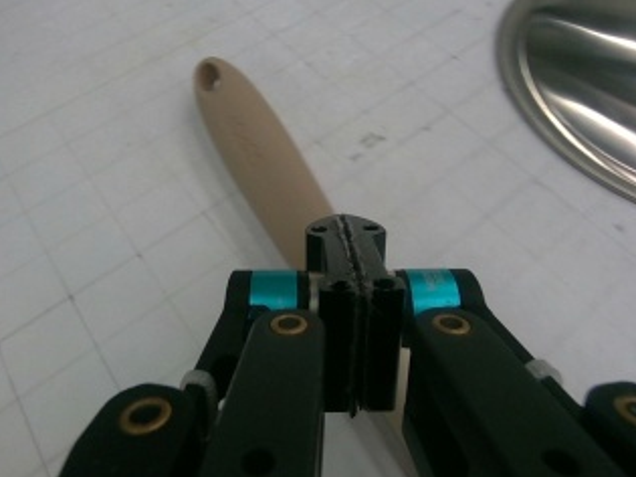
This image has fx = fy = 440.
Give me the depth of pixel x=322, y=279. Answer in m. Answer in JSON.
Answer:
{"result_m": 0.074}
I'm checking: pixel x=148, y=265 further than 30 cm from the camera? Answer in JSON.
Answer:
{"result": false}
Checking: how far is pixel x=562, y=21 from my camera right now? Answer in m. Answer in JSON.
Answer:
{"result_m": 0.183}
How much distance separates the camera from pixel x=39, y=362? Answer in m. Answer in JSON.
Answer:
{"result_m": 0.121}
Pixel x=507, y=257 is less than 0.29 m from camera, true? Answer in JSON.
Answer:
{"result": true}
